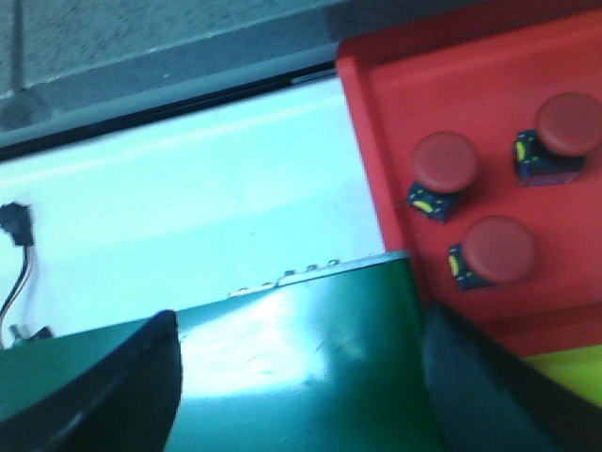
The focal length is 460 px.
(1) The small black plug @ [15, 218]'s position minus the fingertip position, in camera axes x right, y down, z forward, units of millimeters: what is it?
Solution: (-239, -29, 273)
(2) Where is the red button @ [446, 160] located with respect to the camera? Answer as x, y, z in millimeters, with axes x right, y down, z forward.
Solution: (85, -31, 268)
